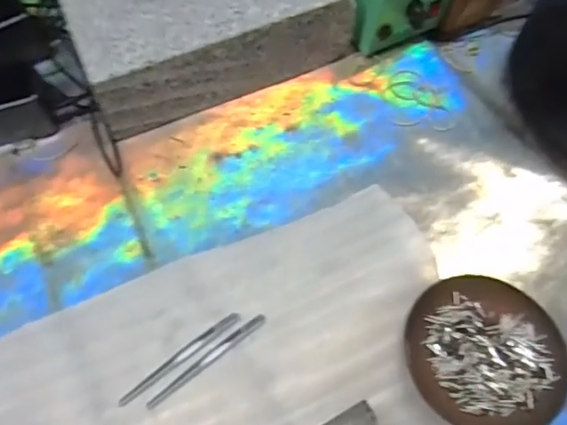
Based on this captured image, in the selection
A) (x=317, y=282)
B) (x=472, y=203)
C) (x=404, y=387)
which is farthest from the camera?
(x=472, y=203)

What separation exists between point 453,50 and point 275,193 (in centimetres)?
26.5

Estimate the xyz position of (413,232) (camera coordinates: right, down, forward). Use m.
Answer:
(0.105, 0.016, 0.417)

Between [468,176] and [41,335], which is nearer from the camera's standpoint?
[41,335]

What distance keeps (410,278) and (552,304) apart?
0.117 metres

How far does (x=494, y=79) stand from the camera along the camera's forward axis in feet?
1.800

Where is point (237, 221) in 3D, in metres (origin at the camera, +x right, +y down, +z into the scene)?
(-0.039, 0.008, 0.446)

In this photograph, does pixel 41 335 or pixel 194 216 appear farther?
pixel 194 216

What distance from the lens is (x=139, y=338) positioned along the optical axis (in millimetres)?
399

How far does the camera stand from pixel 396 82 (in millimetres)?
518

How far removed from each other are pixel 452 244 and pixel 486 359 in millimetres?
102

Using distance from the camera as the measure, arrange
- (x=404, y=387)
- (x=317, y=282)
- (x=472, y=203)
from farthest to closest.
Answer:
(x=472, y=203) > (x=317, y=282) > (x=404, y=387)

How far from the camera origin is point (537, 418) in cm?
36.4

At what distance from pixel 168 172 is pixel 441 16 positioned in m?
0.318

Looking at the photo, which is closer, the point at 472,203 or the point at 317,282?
the point at 317,282

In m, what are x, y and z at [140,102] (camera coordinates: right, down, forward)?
(-0.127, -0.098, 0.462)

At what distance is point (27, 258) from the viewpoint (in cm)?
42.8

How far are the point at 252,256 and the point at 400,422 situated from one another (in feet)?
0.549

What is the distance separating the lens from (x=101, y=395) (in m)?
0.377

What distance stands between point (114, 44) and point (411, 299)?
32.3cm

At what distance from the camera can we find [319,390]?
0.376 m

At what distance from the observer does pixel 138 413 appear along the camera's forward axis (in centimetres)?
37.2

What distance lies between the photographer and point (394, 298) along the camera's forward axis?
1.297 feet
